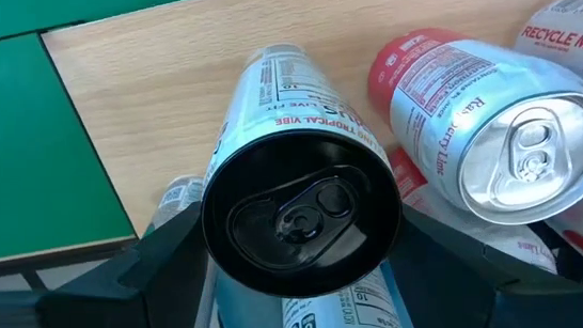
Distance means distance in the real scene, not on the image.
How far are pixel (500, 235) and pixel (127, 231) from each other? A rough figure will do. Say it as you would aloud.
Thirty-two centimetres

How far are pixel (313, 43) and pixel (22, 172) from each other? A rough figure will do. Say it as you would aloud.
Twenty-nine centimetres

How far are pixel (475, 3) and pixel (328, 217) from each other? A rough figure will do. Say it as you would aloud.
Twenty centimetres

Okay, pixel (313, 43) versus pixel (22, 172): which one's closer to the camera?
Pixel (313, 43)

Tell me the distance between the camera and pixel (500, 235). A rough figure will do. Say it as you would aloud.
Sixteen centimetres

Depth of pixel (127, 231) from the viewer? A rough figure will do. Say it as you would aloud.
Thirty-four centimetres

